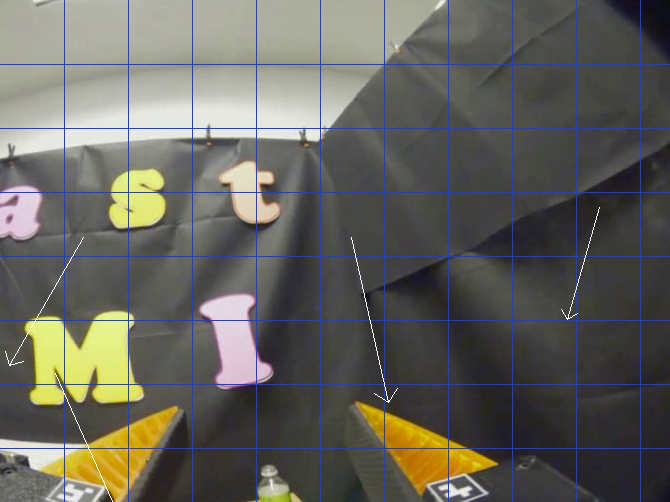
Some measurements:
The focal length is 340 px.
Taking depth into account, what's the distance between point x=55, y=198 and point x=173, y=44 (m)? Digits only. 1.329
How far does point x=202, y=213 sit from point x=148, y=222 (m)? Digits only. 0.175
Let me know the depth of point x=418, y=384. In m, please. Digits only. 0.791
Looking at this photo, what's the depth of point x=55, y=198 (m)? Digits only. 0.743
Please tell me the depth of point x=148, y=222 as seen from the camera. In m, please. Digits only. 0.864
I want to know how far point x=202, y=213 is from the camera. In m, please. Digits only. 0.959
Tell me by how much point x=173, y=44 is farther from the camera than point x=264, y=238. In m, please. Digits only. 0.346
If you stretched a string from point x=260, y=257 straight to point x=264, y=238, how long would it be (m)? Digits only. 0.078
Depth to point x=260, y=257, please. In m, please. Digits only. 0.964
